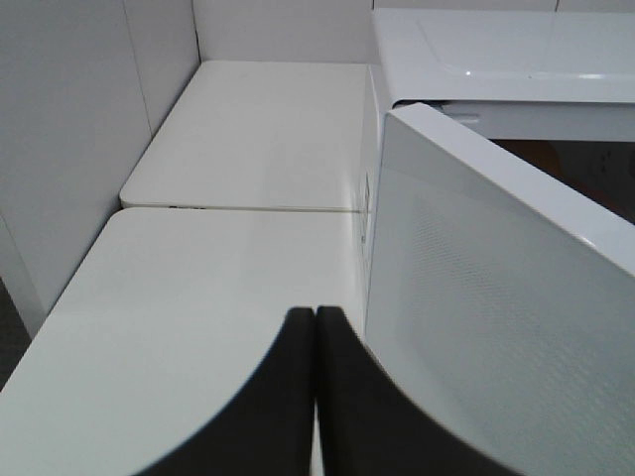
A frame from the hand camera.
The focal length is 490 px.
<question>Estimate how far from the lens the spot at (605, 84) is.</question>
<answer>36.6 centimeters</answer>
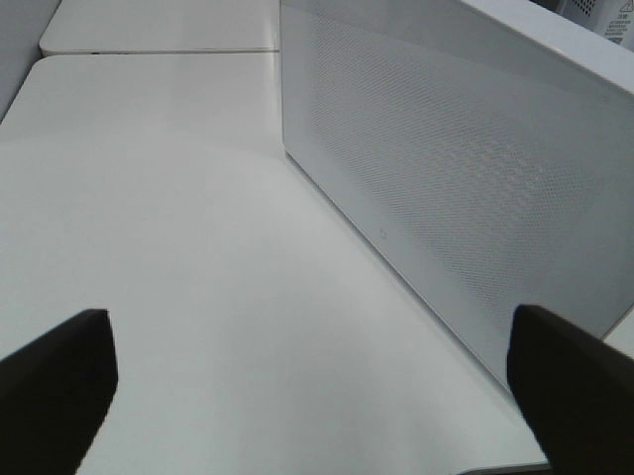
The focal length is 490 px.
<question>Estimate how far from the lens the spot at (446, 301) is.</question>
<answer>38.5 centimeters</answer>
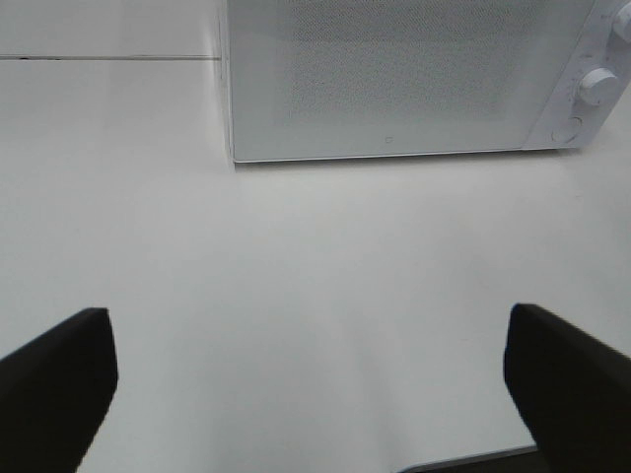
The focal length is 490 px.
<question>Estimate how far from the lens the spot at (167, 419) is.</question>
<answer>34.6 centimeters</answer>
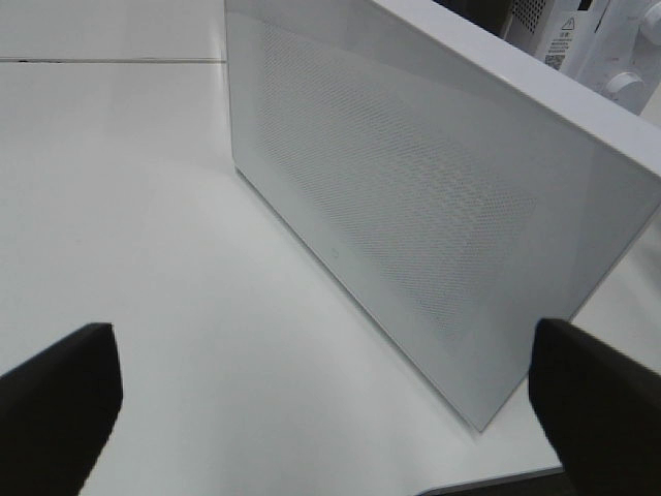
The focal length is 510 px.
<question>Estimate how far from the lens the spot at (194, 140) is.</question>
<answer>55.7 centimeters</answer>
